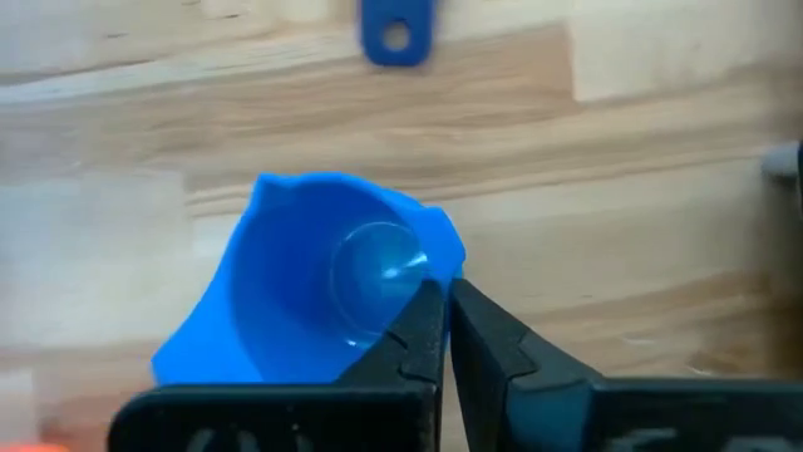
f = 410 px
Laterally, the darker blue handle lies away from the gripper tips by 0.7 centimeters left.
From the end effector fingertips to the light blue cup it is 5.1 centimeters.
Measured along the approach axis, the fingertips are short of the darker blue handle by 8.1 centimeters.
